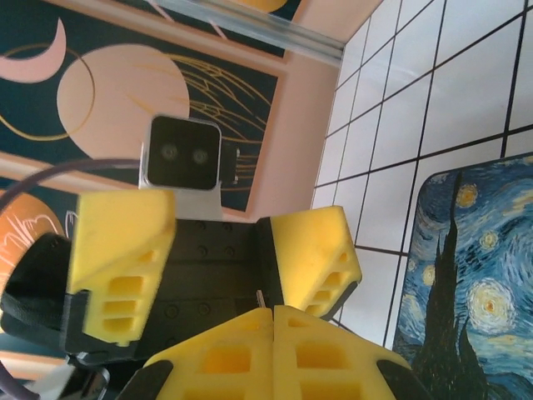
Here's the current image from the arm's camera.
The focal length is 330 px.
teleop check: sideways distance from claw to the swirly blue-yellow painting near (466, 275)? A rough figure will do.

9 cm to the right

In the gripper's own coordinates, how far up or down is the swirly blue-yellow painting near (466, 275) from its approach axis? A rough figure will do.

3 cm down

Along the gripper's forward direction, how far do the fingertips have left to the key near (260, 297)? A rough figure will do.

7 cm

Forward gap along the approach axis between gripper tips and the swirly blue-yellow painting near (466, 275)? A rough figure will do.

6 cm

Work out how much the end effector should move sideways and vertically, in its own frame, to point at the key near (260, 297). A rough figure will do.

1 cm to the left and 5 cm down

